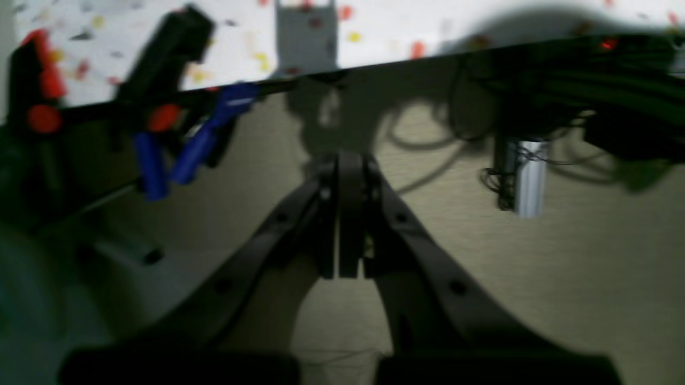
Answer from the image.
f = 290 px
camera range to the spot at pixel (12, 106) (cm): 23
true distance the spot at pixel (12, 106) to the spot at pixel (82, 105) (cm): 5
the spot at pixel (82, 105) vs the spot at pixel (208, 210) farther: spot at pixel (208, 210)
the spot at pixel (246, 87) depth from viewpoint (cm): 21
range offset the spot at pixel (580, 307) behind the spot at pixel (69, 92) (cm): 40
